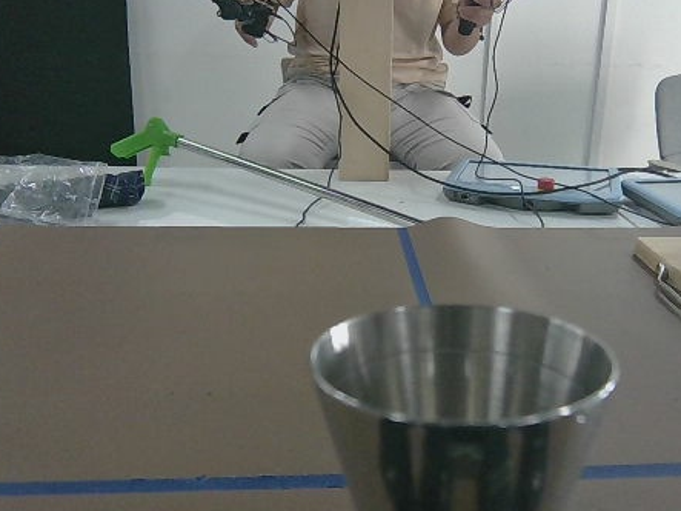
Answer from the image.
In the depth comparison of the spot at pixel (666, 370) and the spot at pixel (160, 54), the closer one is the spot at pixel (666, 370).
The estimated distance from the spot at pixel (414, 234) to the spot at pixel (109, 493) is 42 centimetres.
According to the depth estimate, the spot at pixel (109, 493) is 35 centimetres from the camera.
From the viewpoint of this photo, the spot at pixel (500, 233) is 72 centimetres away.
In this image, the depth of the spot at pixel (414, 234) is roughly 71 centimetres.
